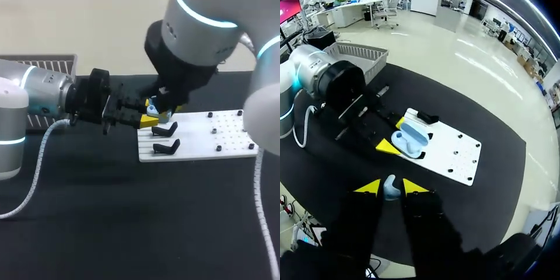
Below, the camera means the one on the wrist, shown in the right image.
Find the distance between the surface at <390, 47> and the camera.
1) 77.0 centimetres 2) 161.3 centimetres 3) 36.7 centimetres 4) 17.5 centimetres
2

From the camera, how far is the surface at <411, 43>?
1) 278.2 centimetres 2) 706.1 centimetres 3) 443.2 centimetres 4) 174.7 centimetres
4

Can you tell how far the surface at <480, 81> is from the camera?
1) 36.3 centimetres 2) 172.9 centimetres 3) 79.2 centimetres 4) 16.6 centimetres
2

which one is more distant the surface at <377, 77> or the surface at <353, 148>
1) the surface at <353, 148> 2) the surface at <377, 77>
2

